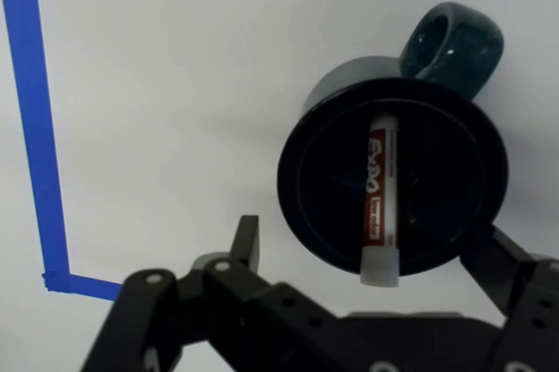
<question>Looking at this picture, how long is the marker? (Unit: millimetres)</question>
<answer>89</answer>
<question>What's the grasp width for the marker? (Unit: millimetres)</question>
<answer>15</answer>
